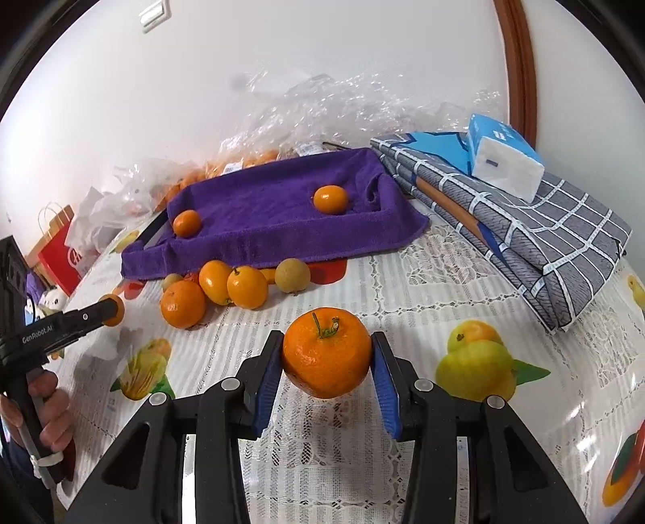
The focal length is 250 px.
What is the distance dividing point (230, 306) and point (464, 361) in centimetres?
17.9

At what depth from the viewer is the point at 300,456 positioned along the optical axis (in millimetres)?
102

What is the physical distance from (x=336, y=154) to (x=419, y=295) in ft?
0.872

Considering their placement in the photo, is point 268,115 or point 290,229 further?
point 268,115

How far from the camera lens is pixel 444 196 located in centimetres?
21.1

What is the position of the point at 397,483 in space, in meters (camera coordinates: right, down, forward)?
(0.034, 0.100, 0.084)

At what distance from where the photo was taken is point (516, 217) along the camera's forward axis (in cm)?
15.2

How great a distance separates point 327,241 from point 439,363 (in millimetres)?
127

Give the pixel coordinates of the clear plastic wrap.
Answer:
(343,105)

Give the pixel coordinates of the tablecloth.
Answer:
(584, 407)

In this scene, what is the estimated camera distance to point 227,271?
195 mm

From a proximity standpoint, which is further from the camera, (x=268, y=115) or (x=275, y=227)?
(x=268, y=115)

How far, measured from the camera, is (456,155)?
0.926 feet

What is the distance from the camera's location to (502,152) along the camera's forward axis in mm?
197

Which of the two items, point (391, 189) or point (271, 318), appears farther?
point (391, 189)

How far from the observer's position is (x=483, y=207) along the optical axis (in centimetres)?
16.6

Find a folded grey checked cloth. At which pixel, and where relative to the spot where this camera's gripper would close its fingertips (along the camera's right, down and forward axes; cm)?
(536, 241), offset (14.5, -5.9, -0.2)

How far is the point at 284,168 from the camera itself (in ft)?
1.188

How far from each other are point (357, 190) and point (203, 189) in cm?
27.3

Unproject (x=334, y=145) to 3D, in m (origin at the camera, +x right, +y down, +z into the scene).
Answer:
(0.013, -0.218, 0.382)
